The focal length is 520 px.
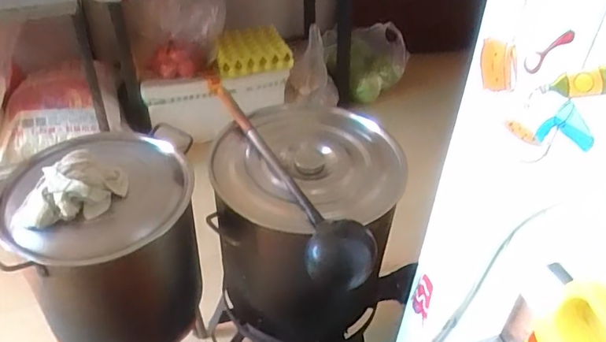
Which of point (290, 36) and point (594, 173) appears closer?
point (594, 173)

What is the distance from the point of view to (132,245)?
0.842 metres

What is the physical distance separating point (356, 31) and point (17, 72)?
1.419 m

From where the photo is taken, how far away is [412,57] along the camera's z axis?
2265 millimetres

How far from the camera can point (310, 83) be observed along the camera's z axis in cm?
216.1

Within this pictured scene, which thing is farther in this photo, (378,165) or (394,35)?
(394,35)

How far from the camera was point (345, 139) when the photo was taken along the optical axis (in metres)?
1.105

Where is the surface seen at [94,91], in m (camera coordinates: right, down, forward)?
(-0.805, -0.309, 2.019)

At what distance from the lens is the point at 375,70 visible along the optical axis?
2.261m

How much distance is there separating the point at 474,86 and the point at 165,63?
1.562 m

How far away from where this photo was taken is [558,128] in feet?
1.775

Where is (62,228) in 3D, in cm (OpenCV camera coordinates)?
(-38.7, 9.3, 84.0)

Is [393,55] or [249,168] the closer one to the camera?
[249,168]

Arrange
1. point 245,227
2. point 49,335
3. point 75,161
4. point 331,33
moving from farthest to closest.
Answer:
point 331,33
point 49,335
point 245,227
point 75,161

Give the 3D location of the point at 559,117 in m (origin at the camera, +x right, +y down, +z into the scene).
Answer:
(0.263, -0.055, 0.536)

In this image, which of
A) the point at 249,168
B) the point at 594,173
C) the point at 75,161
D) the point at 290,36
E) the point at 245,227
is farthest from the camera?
the point at 290,36

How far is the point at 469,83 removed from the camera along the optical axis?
662 mm

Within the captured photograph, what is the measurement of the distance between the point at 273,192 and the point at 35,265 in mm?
441

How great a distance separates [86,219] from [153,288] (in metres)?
0.163

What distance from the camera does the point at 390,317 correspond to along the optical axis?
131.0 centimetres

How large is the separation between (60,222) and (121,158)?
0.668 feet

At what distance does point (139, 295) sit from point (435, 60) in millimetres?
1711

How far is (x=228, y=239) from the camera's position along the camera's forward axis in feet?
3.217
